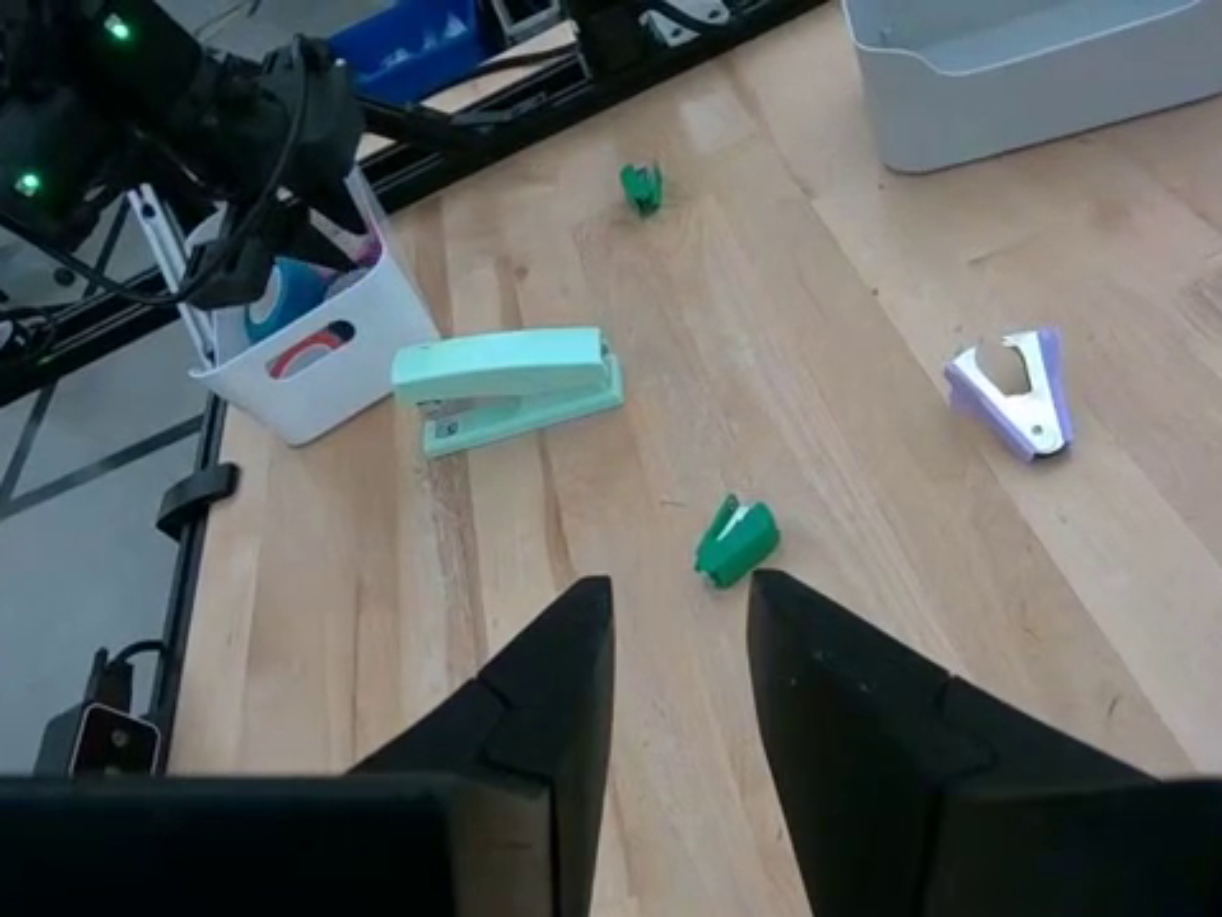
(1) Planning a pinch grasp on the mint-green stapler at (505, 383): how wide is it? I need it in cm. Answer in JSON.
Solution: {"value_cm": 5.5}
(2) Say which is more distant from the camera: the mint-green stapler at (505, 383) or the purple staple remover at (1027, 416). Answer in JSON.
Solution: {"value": "mint-green stapler"}
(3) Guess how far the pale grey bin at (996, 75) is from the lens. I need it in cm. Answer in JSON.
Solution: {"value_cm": 40.5}
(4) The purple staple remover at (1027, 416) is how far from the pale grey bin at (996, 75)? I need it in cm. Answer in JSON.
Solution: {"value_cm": 18.9}
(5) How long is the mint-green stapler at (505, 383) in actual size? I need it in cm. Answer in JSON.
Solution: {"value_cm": 10.7}
